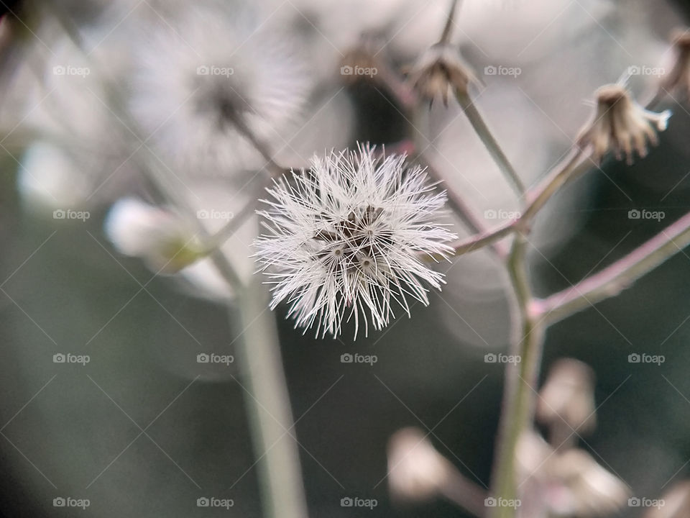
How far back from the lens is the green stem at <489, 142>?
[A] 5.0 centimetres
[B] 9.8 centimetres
A
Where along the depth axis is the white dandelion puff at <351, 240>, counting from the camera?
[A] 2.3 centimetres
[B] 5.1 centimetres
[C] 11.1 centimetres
B
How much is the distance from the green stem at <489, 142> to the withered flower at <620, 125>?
0.8 centimetres
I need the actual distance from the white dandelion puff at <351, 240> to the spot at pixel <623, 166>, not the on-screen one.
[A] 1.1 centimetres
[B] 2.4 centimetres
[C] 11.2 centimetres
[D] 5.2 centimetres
B
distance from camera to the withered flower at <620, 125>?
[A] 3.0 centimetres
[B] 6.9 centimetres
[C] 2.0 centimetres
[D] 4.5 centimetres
D
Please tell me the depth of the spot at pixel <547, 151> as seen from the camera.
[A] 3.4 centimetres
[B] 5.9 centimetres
B
